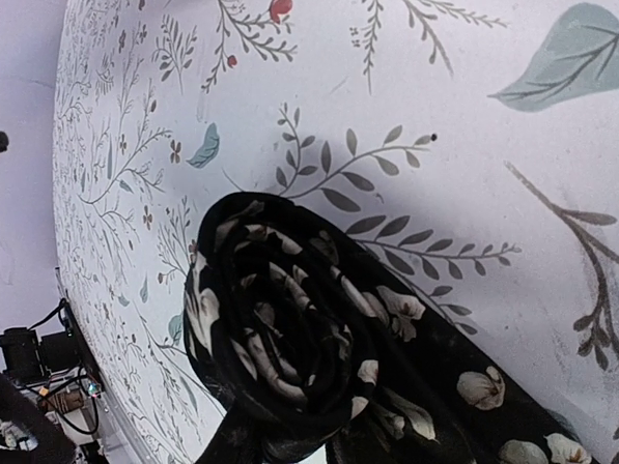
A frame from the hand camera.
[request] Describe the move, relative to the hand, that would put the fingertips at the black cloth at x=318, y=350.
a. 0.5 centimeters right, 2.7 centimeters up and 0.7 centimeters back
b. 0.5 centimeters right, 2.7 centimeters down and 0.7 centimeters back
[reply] a
